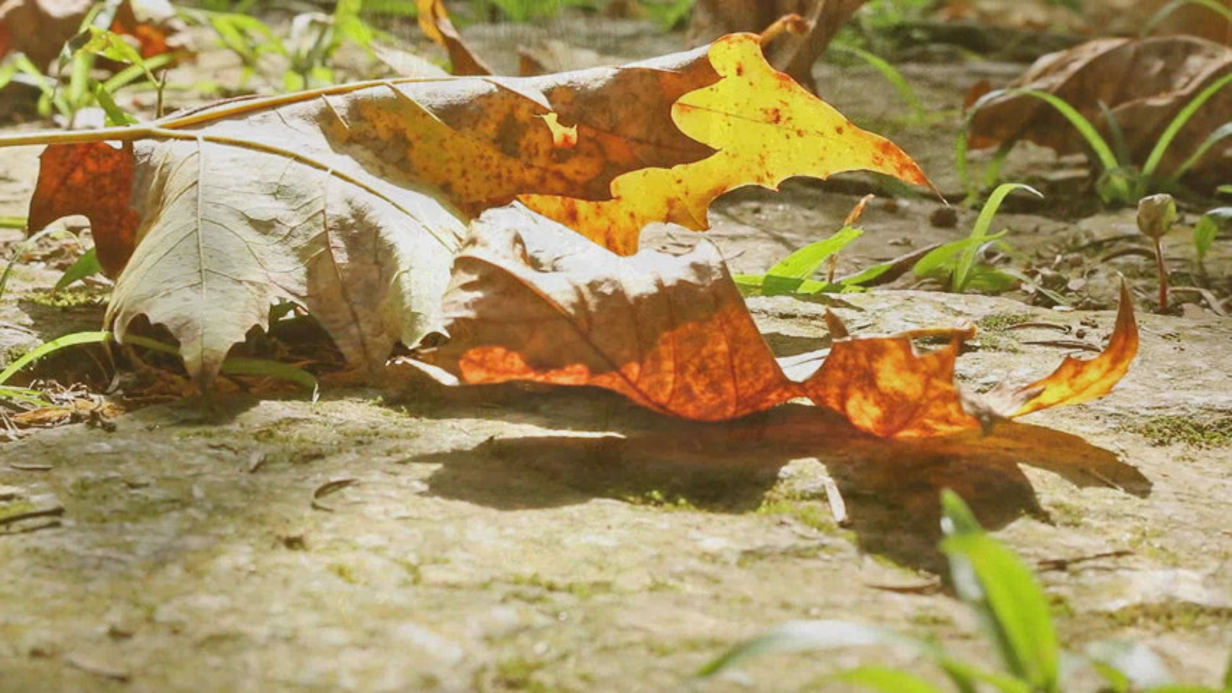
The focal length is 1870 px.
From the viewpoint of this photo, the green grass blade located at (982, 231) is 0.379 m away.
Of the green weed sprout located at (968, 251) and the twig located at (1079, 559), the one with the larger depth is the green weed sprout.
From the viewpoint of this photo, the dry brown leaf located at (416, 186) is 0.341 m away.
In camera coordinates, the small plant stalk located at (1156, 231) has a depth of 0.368 m.
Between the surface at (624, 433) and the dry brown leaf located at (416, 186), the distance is 0.071 m.
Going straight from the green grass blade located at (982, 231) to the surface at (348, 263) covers 0.134 m.
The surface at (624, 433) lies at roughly 0.298 m from the camera.
